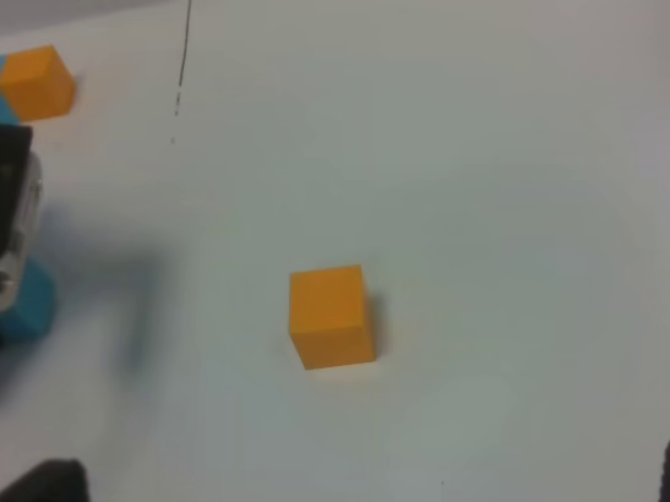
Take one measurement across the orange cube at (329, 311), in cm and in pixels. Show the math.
Real size ≈ 4.7 cm
Endpoints: (324, 268), (336, 366)
Apparent size = √((336 - 324)² + (366 - 268)²) = 99 px
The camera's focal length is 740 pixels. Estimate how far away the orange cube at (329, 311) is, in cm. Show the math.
Depth = focal length × real size / apparent size = 740 × 4.7 / 99 = 35.1 cm
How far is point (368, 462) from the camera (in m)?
0.326
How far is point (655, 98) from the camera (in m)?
0.461
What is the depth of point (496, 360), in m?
0.351
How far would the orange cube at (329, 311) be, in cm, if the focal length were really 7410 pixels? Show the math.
Depth = focal length × real size / apparent size = 7410 × 4.7 / 99 = 351.8 cm
